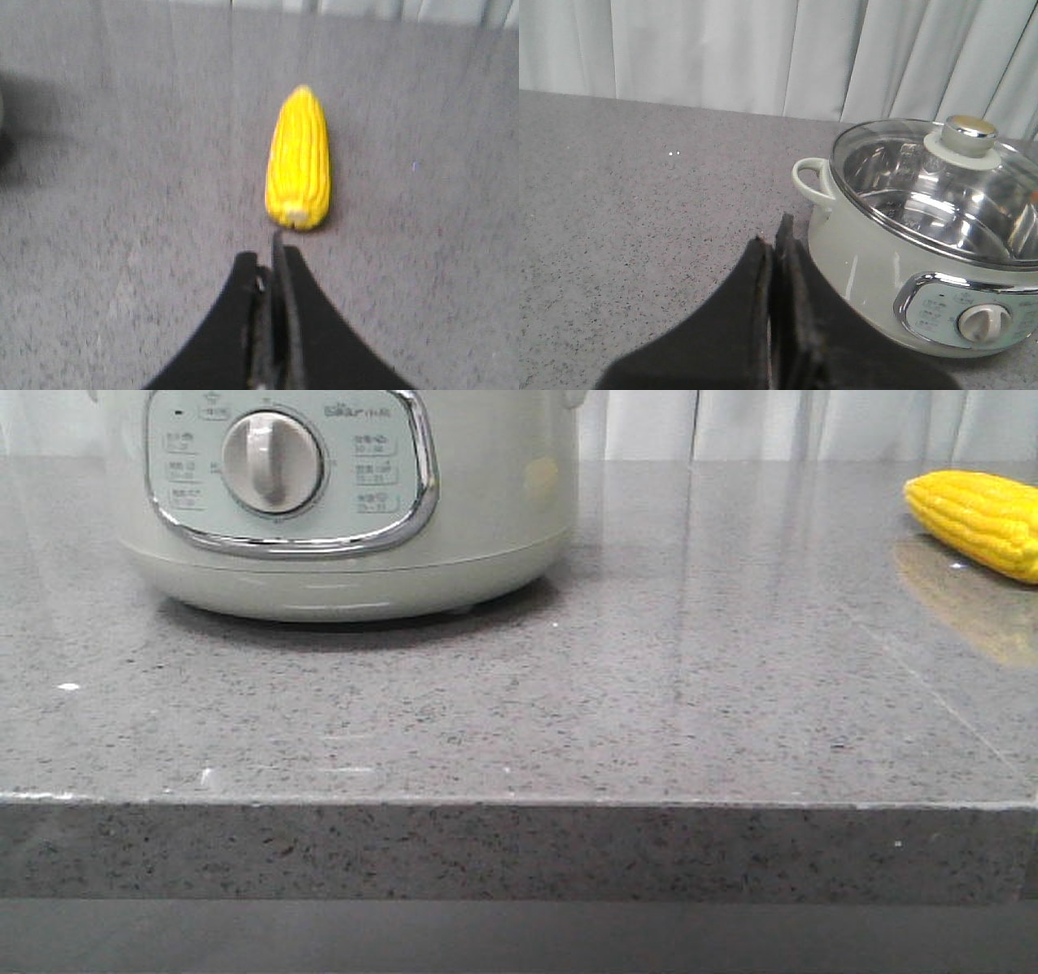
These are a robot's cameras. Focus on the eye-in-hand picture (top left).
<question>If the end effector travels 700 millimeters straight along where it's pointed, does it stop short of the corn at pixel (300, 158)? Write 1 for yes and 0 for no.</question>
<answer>0</answer>
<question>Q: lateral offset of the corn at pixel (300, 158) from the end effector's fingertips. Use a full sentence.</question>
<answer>The side-to-side move that centers the gripper on the corn at pixel (300, 158) is 28 millimeters to the right.</answer>
